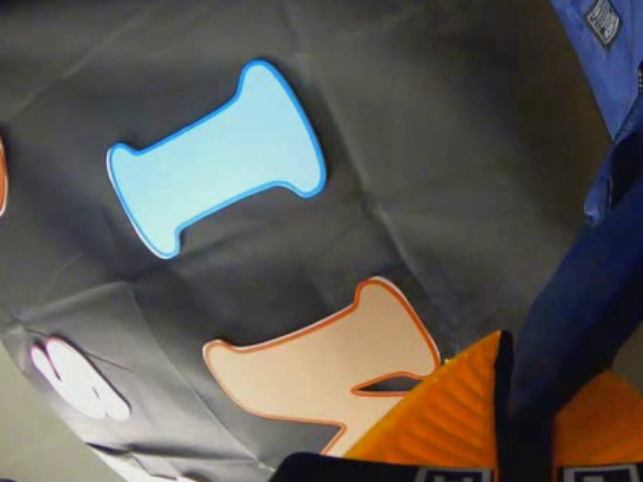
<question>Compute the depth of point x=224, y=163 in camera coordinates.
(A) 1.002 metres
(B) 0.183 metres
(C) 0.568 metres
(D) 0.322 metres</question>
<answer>(C) 0.568 metres</answer>
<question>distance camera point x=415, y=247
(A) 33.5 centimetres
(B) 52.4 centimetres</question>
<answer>(B) 52.4 centimetres</answer>
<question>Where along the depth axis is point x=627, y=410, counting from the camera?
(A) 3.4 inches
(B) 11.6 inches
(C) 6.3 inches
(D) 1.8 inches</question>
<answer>(A) 3.4 inches</answer>
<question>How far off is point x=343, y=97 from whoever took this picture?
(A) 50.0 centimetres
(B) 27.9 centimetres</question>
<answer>(A) 50.0 centimetres</answer>
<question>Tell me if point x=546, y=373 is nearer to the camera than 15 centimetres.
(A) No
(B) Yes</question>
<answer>(B) Yes</answer>
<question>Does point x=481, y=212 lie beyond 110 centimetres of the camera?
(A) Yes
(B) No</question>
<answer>(B) No</answer>
